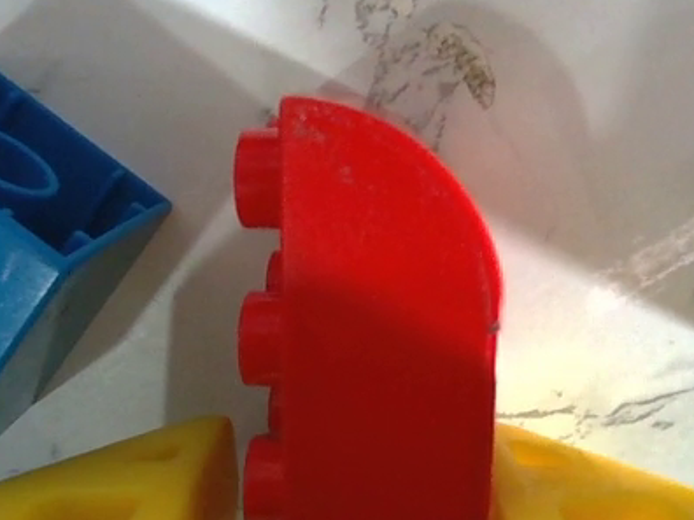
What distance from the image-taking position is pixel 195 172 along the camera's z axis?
0.088 meters

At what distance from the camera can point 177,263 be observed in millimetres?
92

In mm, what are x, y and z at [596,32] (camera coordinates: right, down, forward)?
(30, -27, 82)

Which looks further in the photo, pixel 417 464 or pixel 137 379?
pixel 137 379

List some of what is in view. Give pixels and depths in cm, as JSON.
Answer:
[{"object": "red lego", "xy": [377, 333], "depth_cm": 6.6}]

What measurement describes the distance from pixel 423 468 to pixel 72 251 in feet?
0.131

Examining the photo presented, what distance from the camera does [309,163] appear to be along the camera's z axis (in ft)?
0.209

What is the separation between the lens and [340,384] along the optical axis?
0.218 feet

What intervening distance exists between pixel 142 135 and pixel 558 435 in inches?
2.72

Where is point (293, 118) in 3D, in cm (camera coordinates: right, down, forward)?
(-0.5, -1.3, 6.4)

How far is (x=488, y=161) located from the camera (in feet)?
0.283

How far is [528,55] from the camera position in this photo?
3.26 inches

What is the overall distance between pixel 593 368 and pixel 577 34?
0.143ft

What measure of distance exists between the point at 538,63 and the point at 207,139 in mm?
42

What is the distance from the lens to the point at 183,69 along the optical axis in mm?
85

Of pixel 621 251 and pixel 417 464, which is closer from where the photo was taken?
pixel 417 464

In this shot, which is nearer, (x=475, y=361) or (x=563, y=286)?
(x=475, y=361)

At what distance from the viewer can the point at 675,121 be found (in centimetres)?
8.4
